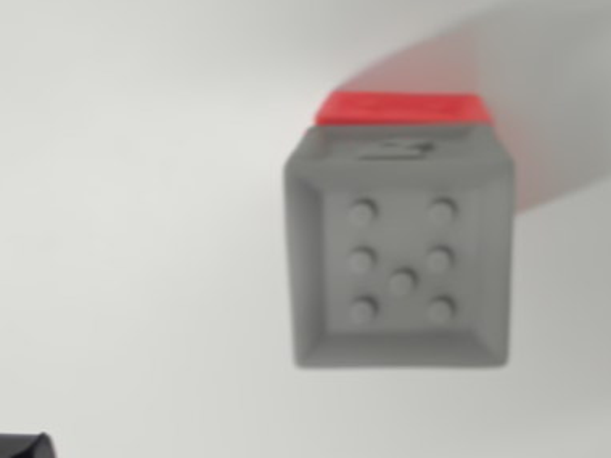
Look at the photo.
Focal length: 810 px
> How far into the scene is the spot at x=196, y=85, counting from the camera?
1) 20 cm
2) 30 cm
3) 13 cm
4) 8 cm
2)
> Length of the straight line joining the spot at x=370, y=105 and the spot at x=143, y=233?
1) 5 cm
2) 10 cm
2)
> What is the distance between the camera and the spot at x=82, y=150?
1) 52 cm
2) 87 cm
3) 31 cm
3)
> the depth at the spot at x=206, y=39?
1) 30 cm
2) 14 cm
1)
